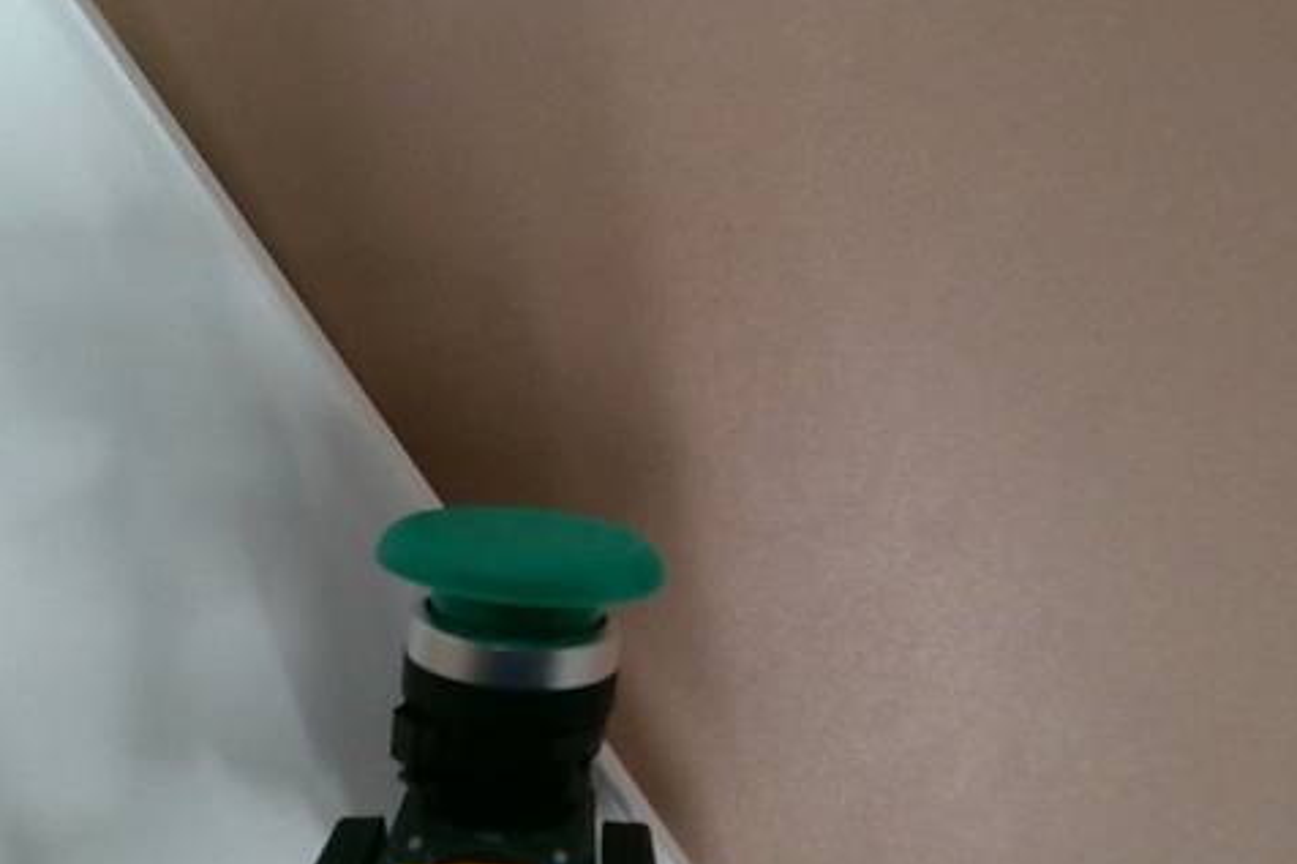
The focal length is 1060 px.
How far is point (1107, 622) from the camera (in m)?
0.234
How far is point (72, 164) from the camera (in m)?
0.174
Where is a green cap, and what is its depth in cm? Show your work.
Pixel: (510, 573)
Edge pixels: (387, 569), (661, 582)
Apparent span = √((661 − 387)² + (582 − 569)²) = 274 px
True span ≈ 3.8 cm
Distance = focal length × true span ÷ apparent span = 1060 × 3.8 ÷ 274 = 14.7 cm
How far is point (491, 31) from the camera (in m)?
0.236
